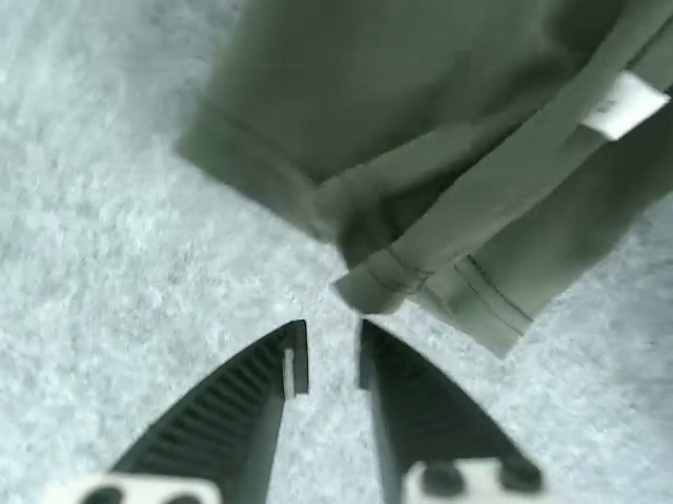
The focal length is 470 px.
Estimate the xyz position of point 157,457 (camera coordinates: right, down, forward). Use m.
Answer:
(-0.031, 0.035, 0.082)

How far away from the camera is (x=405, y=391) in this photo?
101mm

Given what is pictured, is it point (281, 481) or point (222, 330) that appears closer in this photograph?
point (222, 330)

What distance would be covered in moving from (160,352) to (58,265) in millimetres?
50

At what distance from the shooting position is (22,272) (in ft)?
0.59

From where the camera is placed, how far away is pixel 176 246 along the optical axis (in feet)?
0.57

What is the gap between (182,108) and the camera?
0.16m

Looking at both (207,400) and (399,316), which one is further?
(399,316)

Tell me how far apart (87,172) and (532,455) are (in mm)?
208

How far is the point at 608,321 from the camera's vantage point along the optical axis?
18.0 cm

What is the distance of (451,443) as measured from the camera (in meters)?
0.09

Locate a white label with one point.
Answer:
(620,105)

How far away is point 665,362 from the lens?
185mm

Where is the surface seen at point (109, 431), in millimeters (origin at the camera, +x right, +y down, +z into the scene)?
(-97, 77, 206)

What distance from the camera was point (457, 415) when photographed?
9.3 centimetres

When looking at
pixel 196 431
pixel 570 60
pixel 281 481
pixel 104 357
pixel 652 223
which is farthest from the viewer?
pixel 281 481

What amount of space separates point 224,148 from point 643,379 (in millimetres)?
183

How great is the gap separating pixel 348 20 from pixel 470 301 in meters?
0.10
